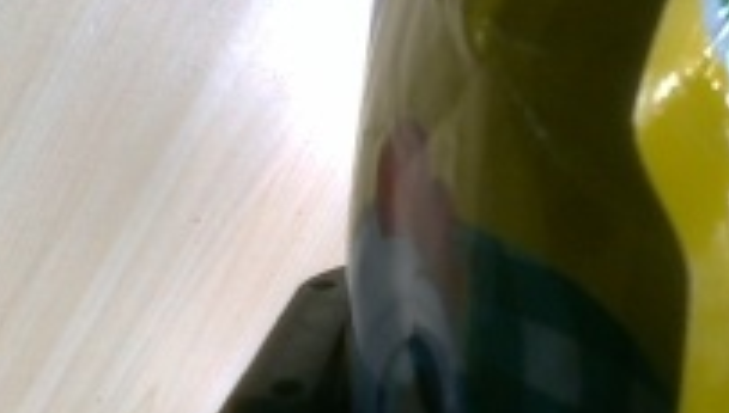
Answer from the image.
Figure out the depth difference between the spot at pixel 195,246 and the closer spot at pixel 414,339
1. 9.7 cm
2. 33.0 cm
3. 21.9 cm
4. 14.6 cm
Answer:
3. 21.9 cm
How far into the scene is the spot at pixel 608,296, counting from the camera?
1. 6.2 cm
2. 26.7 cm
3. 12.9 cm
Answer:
1. 6.2 cm
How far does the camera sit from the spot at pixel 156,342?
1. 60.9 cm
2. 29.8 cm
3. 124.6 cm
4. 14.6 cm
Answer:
2. 29.8 cm
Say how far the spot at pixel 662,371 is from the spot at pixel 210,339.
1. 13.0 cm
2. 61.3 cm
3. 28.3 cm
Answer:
3. 28.3 cm
